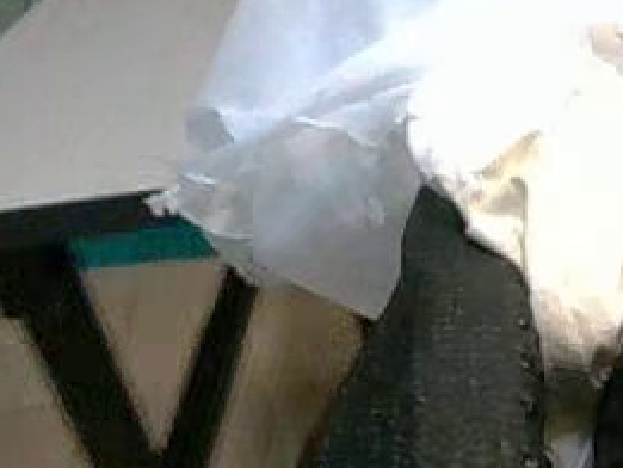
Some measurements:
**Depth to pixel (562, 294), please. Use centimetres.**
7.1 cm.

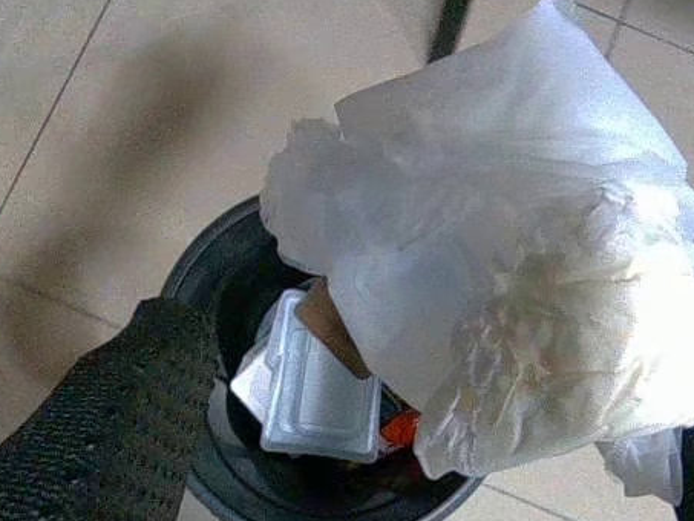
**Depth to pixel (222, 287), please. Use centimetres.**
48.9 cm.

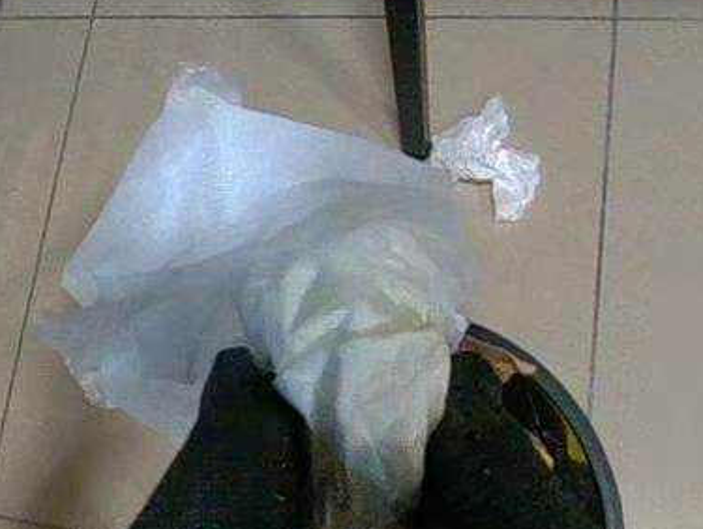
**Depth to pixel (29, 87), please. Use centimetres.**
83.7 cm.

